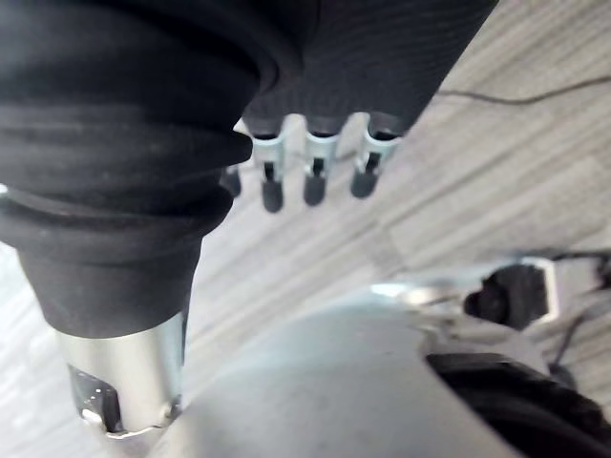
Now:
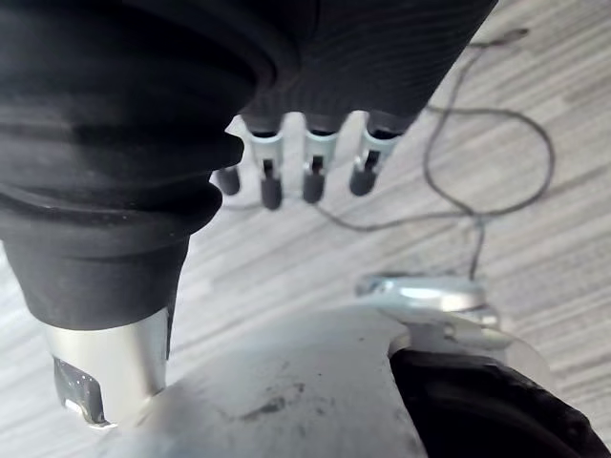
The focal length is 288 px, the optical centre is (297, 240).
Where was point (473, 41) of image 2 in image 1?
hidden
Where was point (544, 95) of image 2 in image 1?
[437, 99]
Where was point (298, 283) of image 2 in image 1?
[246, 287]
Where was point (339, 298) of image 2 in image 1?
[278, 298]
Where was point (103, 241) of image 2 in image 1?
on the gripper
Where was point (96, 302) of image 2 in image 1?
on the gripper
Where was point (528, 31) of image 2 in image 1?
hidden
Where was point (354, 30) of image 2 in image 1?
on the gripper
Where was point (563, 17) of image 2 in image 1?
hidden
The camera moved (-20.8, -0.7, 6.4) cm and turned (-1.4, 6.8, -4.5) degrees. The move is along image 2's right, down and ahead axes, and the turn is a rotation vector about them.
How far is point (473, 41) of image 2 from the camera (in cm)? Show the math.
Match in image 1: hidden, so can't triangulate
Depth by eye: about 52.6 cm
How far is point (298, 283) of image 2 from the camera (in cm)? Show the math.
Match in image 1: (246, 287)
Lens distortion: small
With the camera's turn undone = (246, 287) rotated by (1.4, -6.8, 4.5) degrees = (207, 275)
Parallax in x = 207 - 298 = -91 px
Pixels from centre = 207 - 297 = -90 px
Depth = (focal length * move right - pixels from centre * move ahead) / parallax = (288 * (-20.8) - (-90) * 6.4) / (-91) = (-5990.4 - (-576)) / (-91) = -5414.4 / (-91) = 59.5 cm
